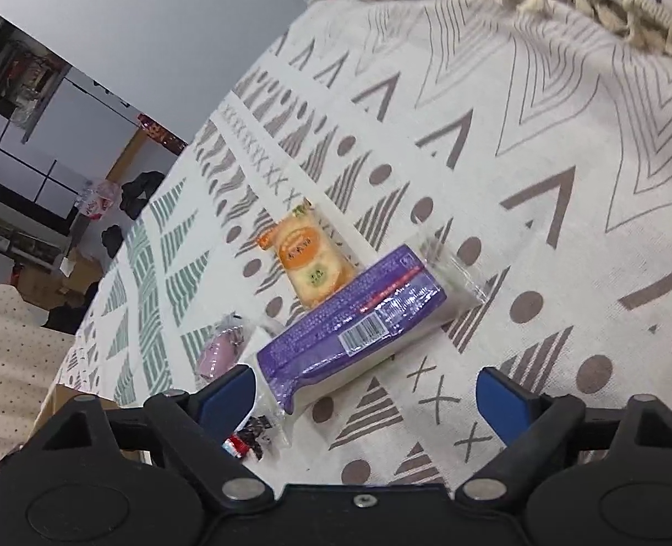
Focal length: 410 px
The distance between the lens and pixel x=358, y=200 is 274 millimeters.
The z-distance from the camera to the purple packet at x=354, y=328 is 194 millimeters.
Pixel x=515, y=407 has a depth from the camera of 99 millimeters.
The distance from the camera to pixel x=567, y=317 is 160 millimeters.
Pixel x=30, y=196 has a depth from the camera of 2560 millimeters.
